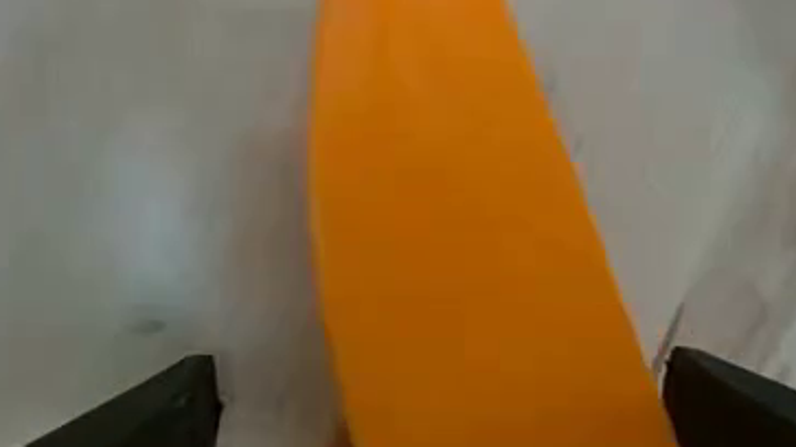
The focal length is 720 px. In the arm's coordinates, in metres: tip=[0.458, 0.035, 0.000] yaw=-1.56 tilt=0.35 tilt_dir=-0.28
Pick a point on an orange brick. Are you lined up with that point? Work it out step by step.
Orange brick: at (494, 356)
Going straight down, the gripper lands at: (459, 393)
Offset right in the picture ≈ -0.001 m
Offset up in the picture ≈ 0.009 m
Picture right, in the arm's axes = (cos(yaw), sin(yaw)) = (cos(-1.56), sin(-1.56)) = (0.011, -1.000)
Picture up, in the arm's axes = (-sin(yaw), cos(yaw)) = (1.000, 0.011)
Move = offset right × picture right + offset up × picture up = -0.001 × (0.011, -1.000) + 0.009 × (1.000, 0.011) = (0.009, 0.001) m
New position = tip + move = (0.458, 0.035) + (0.009, 0.001) = (0.467, 0.036) m
Distance to move = √(0.009² + 0.001²) = 0.009 m
Lined up (within 0.02 m)? 0.009 < 0.02, so yes
